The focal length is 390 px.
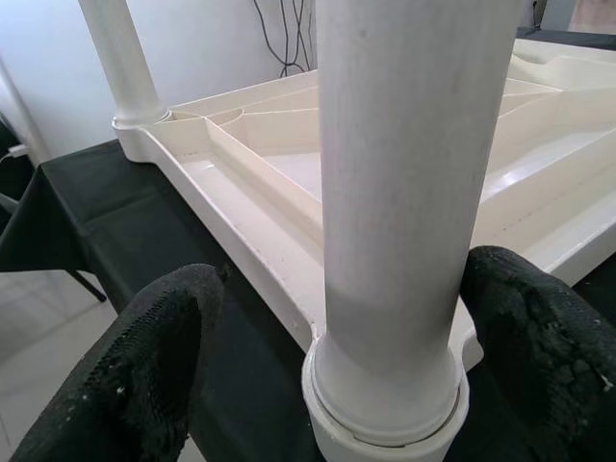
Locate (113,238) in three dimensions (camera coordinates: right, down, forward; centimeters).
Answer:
(-13.5, 0.8, 26.8)

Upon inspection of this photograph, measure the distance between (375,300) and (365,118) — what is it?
39 mm

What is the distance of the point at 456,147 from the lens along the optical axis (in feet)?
0.22

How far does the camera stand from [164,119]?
0.36 meters

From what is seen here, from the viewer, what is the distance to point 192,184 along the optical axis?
0.812ft

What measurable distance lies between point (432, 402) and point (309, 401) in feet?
0.11

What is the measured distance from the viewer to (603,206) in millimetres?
206

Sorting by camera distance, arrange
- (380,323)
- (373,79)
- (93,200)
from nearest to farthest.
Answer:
(373,79) → (380,323) → (93,200)

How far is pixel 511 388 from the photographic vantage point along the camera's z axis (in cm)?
7.3

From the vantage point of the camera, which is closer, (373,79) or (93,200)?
(373,79)

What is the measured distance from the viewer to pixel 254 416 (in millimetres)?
145

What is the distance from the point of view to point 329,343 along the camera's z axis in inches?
3.93

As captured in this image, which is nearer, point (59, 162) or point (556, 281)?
point (556, 281)

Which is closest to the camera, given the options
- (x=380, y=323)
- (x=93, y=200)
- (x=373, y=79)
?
(x=373, y=79)

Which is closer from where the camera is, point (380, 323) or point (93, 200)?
point (380, 323)

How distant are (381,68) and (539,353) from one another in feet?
0.18

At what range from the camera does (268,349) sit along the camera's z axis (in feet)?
0.55

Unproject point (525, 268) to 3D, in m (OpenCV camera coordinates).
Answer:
(0.044, 0.008, 0.079)

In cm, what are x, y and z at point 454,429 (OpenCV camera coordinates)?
(3.6, 5.0, 9.6)

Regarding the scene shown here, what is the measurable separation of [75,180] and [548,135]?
15.86 inches

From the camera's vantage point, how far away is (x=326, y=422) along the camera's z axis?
0.10 meters

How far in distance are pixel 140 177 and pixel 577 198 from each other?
12.76 inches
